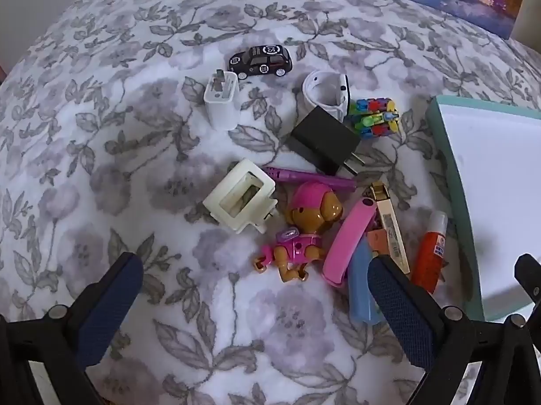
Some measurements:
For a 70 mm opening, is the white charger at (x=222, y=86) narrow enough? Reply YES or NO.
YES
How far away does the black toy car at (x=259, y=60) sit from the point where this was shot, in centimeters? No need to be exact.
about 28 cm
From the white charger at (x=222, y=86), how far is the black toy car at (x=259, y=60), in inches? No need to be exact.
about 3 in
